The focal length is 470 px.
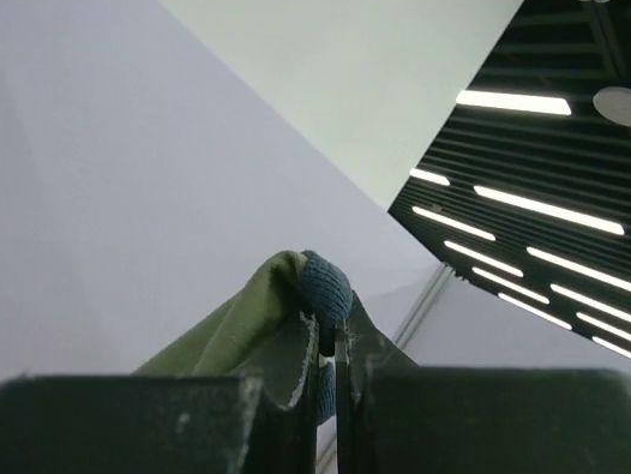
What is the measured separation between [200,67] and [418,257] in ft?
2.020

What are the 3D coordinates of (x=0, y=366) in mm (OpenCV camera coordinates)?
(-398, 164, 613)

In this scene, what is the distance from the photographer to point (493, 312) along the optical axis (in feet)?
3.341

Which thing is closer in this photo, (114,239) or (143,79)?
(143,79)

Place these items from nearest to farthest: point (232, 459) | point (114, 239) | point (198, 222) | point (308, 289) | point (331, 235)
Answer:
point (232, 459)
point (308, 289)
point (114, 239)
point (198, 222)
point (331, 235)

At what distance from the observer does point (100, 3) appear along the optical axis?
545 mm

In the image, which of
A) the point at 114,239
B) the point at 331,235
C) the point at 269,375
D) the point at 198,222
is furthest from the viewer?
the point at 331,235

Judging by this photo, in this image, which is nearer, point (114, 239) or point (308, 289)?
point (308, 289)

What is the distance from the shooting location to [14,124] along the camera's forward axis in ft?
1.765

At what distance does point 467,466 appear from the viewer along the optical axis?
0.030m

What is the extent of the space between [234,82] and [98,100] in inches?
7.01

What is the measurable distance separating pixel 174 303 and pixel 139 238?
0.388 ft

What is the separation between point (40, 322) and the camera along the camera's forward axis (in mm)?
623

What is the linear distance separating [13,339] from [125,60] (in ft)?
1.234

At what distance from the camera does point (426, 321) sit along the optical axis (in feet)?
3.556

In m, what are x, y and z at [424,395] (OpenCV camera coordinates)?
(0.008, 0.011, 0.033)

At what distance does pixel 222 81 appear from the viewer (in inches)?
25.61

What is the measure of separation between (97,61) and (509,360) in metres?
0.897

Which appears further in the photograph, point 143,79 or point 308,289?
point 143,79

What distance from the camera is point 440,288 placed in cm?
109.9

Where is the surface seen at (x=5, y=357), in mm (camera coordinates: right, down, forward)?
(-392, 152, 613)

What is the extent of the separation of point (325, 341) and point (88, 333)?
0.654 m

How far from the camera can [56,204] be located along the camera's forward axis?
58.8 centimetres
